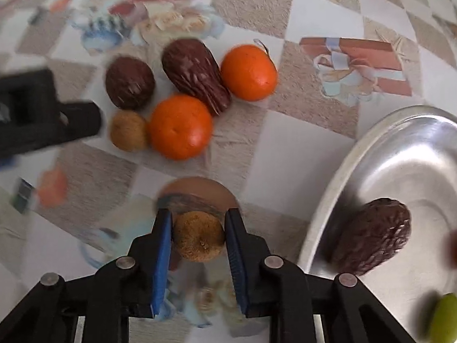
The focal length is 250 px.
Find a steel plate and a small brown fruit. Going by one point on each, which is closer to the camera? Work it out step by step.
Steel plate: at (351, 165), depth ≈ 10.5 cm
Small brown fruit: at (127, 130), depth ≈ 13.3 cm
Compare the depths: 10.5 < 13.3
Answer: steel plate
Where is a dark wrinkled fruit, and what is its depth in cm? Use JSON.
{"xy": [371, 236], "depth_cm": 10.0}
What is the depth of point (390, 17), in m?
0.154
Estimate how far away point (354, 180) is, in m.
0.119
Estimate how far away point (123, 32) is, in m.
0.178
